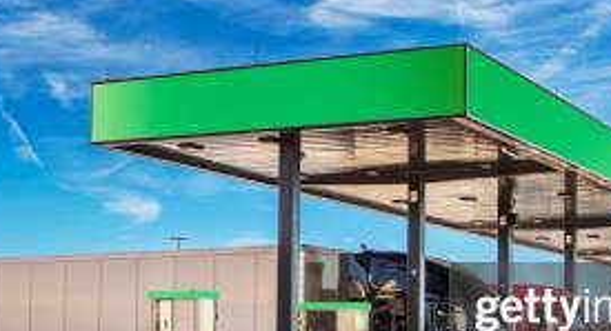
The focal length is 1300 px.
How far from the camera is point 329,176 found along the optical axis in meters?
28.9

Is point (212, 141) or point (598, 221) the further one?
point (598, 221)

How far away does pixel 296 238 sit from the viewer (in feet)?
72.9

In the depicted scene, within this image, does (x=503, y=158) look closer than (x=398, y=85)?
No

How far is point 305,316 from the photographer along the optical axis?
2614 cm

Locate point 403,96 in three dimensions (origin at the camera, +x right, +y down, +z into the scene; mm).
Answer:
(1545, -1087, 20475)

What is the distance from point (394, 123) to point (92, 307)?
1541 cm

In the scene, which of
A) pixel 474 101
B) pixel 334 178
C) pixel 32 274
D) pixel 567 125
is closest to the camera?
pixel 474 101

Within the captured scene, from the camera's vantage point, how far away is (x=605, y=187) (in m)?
28.8

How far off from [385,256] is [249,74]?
9521mm

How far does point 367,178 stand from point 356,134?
19.4 feet

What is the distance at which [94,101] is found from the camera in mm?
23426

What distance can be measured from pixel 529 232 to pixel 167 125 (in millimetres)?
21356

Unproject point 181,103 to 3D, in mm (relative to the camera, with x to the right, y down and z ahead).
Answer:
(-2164, -1081, 22631)

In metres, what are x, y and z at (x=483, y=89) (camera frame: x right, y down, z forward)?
(2.81, -1.19, 20.49)

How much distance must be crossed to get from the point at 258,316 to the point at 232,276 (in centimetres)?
139

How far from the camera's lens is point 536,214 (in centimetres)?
3553

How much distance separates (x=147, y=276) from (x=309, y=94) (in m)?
13.1

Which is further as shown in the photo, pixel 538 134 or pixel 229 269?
pixel 229 269

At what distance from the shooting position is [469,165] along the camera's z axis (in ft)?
87.1

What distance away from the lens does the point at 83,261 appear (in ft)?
113

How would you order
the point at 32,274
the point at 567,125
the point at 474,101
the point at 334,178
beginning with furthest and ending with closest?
the point at 32,274, the point at 334,178, the point at 567,125, the point at 474,101

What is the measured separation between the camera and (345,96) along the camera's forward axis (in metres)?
21.1
